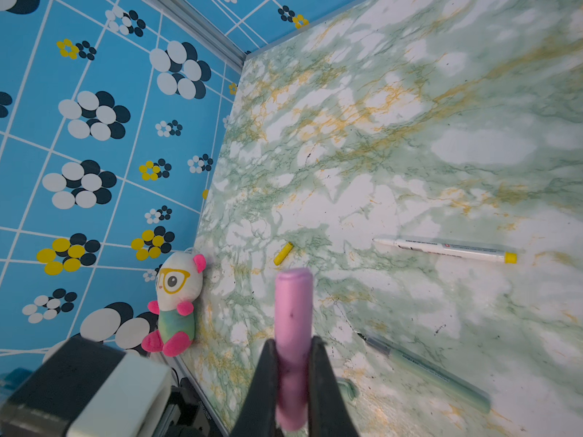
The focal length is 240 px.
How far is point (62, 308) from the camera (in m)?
0.519
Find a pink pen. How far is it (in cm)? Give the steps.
Pixel: (293, 281)
Edge pixels: (276, 349), (309, 350)
Size in pixels = √((309 - 276)² + (350 - 349)²) = 33 px
True size ≈ 1.1 cm
Distance from the camera = focal length · true size / size in pixels = 240 · 1.1 / 33 = 8.0 cm
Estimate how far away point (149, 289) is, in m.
0.632
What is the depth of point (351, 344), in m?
0.292
